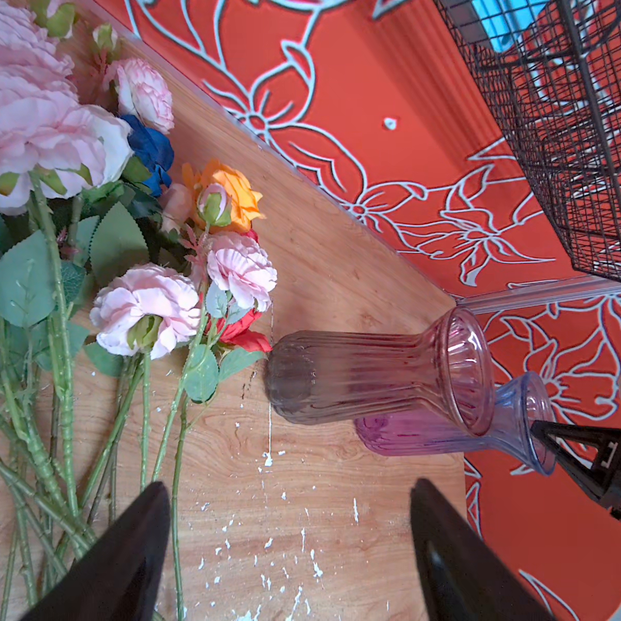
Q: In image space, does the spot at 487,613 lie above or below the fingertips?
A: below
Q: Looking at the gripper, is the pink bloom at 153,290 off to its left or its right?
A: left
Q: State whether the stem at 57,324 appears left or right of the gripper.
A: left
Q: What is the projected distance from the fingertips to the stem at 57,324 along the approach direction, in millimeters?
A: 138 mm
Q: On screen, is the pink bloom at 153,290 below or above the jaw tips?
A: above
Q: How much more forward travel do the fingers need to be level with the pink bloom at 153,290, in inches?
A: 6.6 in
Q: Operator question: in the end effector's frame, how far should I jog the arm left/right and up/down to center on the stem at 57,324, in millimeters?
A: left 150 mm; down 29 mm
